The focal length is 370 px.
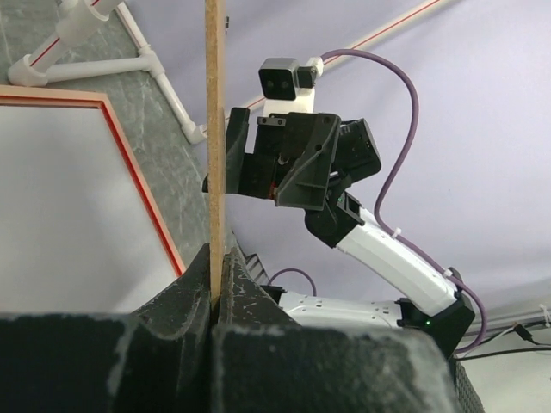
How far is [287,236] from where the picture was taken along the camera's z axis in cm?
92.0

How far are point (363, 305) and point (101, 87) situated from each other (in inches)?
23.52

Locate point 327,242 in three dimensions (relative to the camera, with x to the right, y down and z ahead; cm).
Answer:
(7.1, 4.9, 52.4)

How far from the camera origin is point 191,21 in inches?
33.63

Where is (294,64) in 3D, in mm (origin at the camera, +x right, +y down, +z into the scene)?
(20, -155, 411)

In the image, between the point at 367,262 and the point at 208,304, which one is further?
the point at 367,262

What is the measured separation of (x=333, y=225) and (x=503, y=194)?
18.00 inches

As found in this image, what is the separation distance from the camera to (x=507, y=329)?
0.832m

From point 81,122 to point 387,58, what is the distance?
1.930 feet

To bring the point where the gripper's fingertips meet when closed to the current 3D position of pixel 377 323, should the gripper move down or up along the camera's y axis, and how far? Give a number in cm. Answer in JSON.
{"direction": "down", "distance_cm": 16.2}

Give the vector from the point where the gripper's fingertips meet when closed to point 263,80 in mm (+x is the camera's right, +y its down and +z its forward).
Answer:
(6, -162, 277)

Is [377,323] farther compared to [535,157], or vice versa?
[535,157]

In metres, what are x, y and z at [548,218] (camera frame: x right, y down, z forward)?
(0.524, 0.024, 0.765)

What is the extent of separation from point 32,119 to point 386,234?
1.738 feet

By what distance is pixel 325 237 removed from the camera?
1.702ft

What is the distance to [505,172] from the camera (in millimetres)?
760

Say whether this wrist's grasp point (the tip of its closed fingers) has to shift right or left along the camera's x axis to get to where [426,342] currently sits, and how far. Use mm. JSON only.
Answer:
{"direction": "right", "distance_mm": 34}

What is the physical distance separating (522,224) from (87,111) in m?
0.846

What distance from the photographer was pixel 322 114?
39.6 centimetres

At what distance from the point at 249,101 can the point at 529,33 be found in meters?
0.533

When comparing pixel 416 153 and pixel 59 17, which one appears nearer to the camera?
pixel 59 17

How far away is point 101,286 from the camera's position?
0.506 m

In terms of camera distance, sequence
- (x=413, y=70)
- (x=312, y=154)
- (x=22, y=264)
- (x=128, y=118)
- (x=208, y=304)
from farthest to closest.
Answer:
(x=413, y=70) → (x=128, y=118) → (x=22, y=264) → (x=312, y=154) → (x=208, y=304)

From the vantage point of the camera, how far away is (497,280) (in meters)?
0.819

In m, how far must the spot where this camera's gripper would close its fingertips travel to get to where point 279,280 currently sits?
0.829

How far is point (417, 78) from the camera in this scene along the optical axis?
755mm

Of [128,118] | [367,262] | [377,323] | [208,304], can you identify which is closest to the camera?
[208,304]
